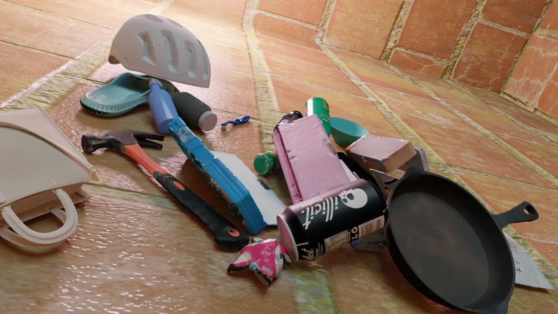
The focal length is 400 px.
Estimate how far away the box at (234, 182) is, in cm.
67.9
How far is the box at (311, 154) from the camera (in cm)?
72.3
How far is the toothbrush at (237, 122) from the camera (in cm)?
97.1
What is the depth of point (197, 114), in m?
0.854
